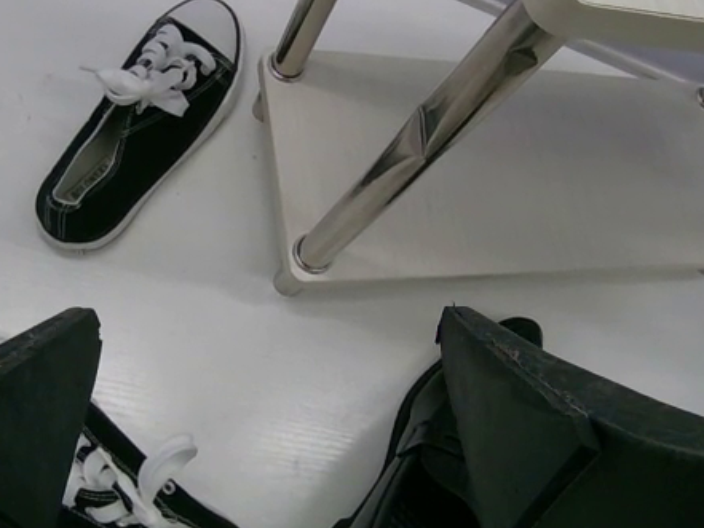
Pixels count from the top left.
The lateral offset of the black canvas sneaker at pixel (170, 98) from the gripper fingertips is 3.3 inches left.
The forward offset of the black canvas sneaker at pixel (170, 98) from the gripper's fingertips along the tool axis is 11.6 inches.
